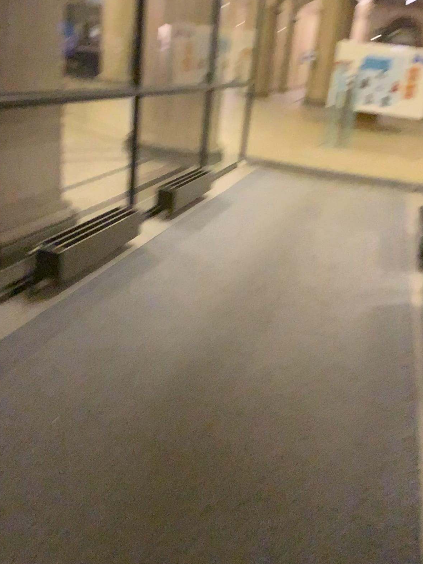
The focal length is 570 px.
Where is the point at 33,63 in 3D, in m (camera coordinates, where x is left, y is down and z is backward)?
(1.20, -1.47, -3.82)

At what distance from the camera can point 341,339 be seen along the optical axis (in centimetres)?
340

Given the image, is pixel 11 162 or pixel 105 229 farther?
pixel 105 229

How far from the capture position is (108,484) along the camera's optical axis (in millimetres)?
2112

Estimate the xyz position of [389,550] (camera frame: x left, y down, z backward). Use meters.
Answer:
(-0.61, 0.92, -1.96)

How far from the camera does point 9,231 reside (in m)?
3.85

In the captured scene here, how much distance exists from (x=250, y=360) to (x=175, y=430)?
0.75 m

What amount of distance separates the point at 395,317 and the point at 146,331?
1664mm

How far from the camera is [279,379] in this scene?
9.59ft

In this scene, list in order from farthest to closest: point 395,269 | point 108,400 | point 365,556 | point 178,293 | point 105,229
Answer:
1. point 395,269
2. point 105,229
3. point 178,293
4. point 108,400
5. point 365,556

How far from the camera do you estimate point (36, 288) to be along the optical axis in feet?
11.8

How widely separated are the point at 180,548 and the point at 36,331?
5.25 ft

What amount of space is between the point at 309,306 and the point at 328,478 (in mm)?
1645

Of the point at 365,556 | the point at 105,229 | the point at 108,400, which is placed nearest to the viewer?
the point at 365,556

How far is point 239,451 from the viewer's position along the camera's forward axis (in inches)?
93.0

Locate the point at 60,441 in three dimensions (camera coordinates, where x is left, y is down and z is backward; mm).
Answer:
(605, 637, -2299)

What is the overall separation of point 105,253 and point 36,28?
1574 mm

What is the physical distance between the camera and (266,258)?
457cm

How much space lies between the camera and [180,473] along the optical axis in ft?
7.24

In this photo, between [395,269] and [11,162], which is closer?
[11,162]

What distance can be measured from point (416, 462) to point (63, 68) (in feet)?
11.7

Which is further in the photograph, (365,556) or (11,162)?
(11,162)

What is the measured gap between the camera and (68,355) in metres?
2.91
